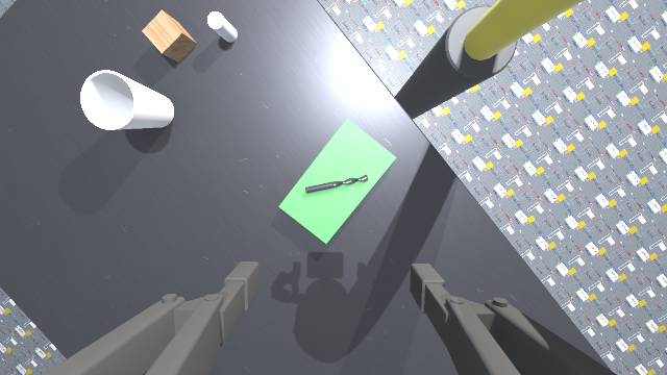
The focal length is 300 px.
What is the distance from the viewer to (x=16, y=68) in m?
0.44

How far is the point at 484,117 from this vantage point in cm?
129.6

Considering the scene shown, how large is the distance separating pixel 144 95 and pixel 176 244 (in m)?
0.22

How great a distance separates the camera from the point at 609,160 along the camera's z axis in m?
1.29

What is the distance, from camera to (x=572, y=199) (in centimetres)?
131.4

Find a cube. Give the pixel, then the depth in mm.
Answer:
(169, 36), 388 mm

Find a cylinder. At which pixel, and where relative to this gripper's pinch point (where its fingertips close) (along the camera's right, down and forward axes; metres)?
(222, 26), offset (-0.140, -0.246, 0.229)

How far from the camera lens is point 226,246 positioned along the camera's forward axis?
0.46 m

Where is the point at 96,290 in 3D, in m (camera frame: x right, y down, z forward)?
(-0.377, 0.163, 0.478)

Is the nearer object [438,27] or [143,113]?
[143,113]

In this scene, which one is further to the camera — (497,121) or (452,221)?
(497,121)

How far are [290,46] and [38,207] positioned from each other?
0.46 m

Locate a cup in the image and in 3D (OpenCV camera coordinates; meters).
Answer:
[117,103], at (-0.283, -0.110, 0.394)

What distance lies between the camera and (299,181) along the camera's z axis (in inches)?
16.30

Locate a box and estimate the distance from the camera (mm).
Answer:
(332, 167), 409 mm

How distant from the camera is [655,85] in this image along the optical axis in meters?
1.24

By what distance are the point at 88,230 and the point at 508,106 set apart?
1.45 meters

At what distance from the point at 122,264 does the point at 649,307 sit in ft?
6.56

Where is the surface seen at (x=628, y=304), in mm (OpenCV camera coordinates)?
(1327, 527, 1353)

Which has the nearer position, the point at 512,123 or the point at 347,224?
the point at 347,224

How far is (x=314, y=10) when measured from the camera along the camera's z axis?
0.41m
